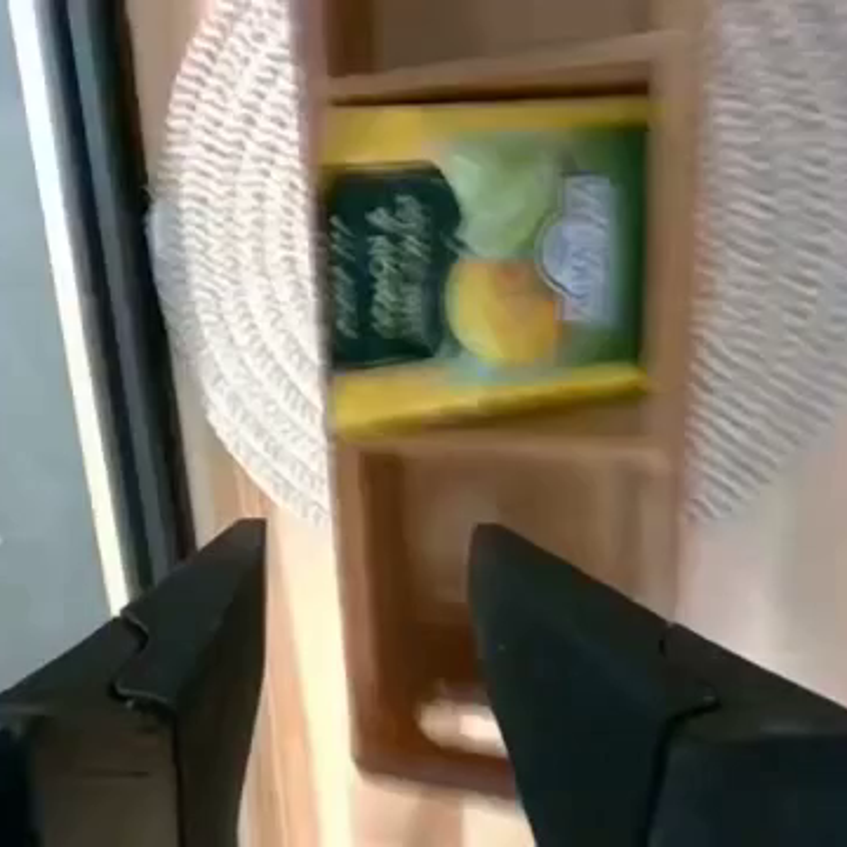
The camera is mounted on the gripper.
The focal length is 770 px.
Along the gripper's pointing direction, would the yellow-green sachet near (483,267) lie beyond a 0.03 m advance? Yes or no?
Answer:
yes
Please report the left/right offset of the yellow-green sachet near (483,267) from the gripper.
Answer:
right: 2.5 cm
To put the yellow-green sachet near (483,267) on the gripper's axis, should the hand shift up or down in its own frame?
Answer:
up
